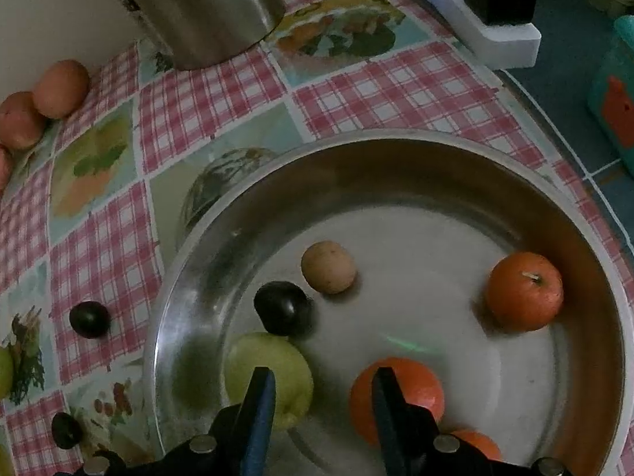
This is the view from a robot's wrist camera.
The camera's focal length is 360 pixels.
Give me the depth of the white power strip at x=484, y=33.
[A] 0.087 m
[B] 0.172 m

B

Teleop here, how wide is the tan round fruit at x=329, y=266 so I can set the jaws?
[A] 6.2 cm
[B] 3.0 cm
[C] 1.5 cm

B

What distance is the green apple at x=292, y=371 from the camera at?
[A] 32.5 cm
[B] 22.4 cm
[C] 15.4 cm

C

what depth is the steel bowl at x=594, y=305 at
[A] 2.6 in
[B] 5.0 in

B

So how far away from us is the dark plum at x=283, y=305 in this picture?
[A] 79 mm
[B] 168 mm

B

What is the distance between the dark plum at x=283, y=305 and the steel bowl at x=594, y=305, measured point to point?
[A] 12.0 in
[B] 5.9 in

B

